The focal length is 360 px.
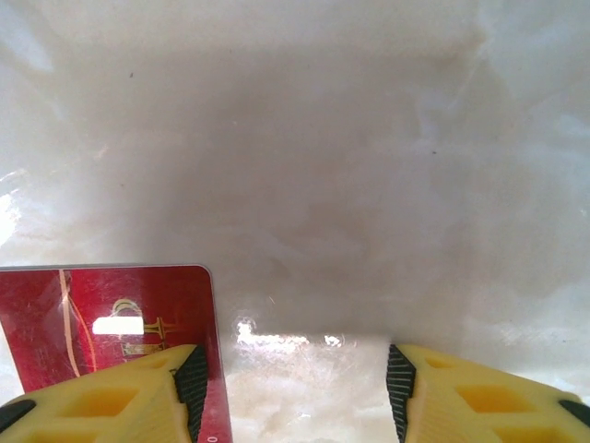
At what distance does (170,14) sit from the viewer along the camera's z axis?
0.227ft

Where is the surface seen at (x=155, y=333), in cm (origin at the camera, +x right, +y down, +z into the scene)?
(-3.5, 2.7, 9.1)

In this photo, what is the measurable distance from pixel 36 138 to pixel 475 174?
0.10m

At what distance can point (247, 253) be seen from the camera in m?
0.09

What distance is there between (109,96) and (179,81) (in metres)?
0.01

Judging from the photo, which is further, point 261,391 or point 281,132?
point 261,391

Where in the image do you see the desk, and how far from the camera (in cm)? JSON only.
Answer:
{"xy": [369, 138], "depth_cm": 7.6}

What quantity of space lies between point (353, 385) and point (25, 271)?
87 millimetres

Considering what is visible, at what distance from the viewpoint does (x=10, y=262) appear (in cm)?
8.6

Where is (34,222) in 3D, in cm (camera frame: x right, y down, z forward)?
(-6.0, -0.1, 8.2)

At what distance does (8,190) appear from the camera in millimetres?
80

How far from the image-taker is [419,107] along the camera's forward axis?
74 mm

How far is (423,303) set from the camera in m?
0.09

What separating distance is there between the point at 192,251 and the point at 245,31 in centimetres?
4.8

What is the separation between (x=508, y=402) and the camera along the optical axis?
0.07m

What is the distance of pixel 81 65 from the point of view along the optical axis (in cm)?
7.2
